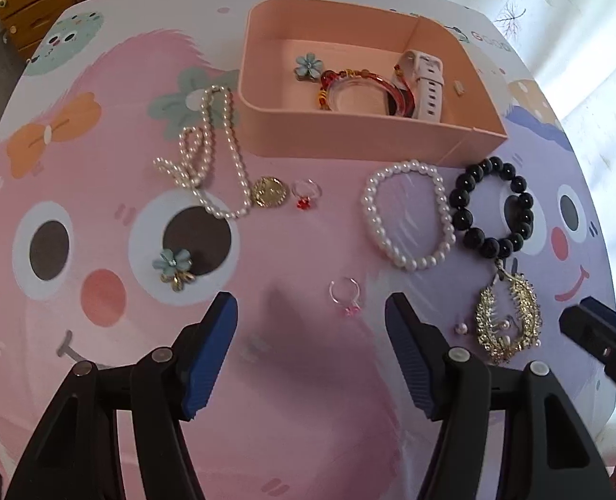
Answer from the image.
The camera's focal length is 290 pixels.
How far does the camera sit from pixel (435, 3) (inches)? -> 11.2
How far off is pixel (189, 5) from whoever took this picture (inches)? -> 8.4
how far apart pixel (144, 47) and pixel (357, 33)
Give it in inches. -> 7.9
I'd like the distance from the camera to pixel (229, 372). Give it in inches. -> 5.9
